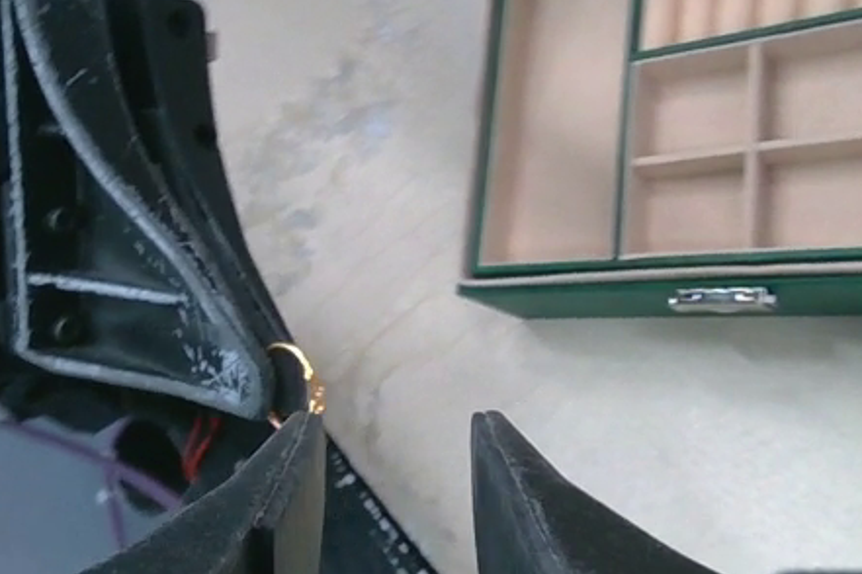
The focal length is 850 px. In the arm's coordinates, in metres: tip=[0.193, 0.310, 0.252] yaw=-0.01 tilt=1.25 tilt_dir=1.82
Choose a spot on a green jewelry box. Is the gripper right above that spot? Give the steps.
Green jewelry box: at (800, 90)
Going straight down, the gripper lands at: (767, 503)
Error right in the image: about 0.042 m
Error up in the image: about 0.145 m
Image right, in the arm's axes = (cos(yaw), sin(yaw)) = (cos(-0.01), sin(-0.01)) = (1.000, -0.010)
Image up, in the arm's axes = (-sin(yaw), cos(yaw)) = (0.010, 1.000)
Move = error right * image right + error up * image up = 0.042 * (1.000, -0.010) + 0.145 * (0.010, 1.000) = (0.043, 0.145) m
Target = tip + move = (0.193, 0.310) + (0.043, 0.145) = (0.236, 0.455) m
Length of the move = sqrt(0.043^2 + 0.145^2) = 0.151 m
Lined up (within 0.02 m)? 0.151 >= 0.02, so no
